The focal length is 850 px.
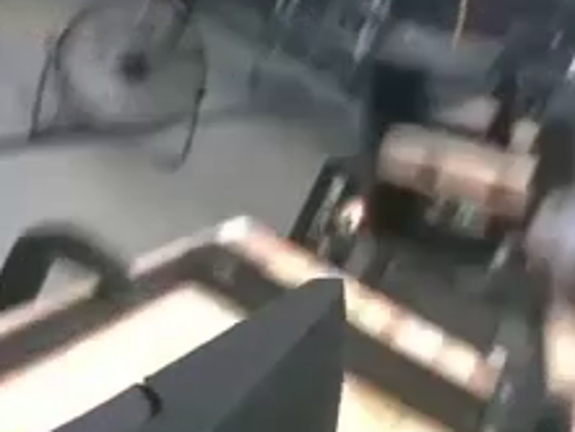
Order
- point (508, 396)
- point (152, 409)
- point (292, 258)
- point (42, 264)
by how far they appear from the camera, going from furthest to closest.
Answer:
1. point (292, 258)
2. point (508, 396)
3. point (42, 264)
4. point (152, 409)

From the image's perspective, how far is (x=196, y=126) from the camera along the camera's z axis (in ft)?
13.05

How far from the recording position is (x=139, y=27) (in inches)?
131.60

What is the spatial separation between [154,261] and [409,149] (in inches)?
23.72

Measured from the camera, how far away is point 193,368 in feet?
0.27

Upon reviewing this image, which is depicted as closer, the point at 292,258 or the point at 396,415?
the point at 396,415

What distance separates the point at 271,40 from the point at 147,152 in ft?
4.73

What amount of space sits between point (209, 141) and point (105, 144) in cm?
59.4

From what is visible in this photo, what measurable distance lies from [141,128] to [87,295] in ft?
9.11

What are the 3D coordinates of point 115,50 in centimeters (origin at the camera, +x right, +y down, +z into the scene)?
(-61.0, -61.3, 330.7)

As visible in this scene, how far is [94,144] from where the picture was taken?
10.988 feet

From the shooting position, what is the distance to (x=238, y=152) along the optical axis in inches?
153.07

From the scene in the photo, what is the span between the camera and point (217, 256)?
0.86m

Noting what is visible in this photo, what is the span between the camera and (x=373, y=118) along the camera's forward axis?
0.707ft

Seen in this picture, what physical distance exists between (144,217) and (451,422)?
229.3 cm

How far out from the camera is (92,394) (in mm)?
623

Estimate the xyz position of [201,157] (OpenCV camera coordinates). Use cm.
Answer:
(-33.1, -24.3, 362.8)

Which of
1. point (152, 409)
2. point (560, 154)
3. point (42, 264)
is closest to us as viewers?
point (152, 409)

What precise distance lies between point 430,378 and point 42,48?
349.3 cm

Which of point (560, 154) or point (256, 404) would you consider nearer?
point (256, 404)

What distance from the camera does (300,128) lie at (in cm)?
460.6

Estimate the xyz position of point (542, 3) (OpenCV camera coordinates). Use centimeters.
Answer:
(133.3, -112.3, 425.6)
